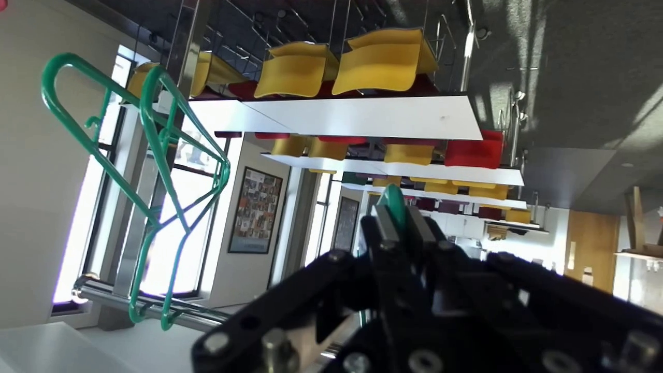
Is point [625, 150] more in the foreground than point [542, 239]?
Yes
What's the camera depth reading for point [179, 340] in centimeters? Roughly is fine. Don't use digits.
Four hundred thirty-two centimetres
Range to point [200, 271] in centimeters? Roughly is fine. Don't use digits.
Five hundred fifteen centimetres
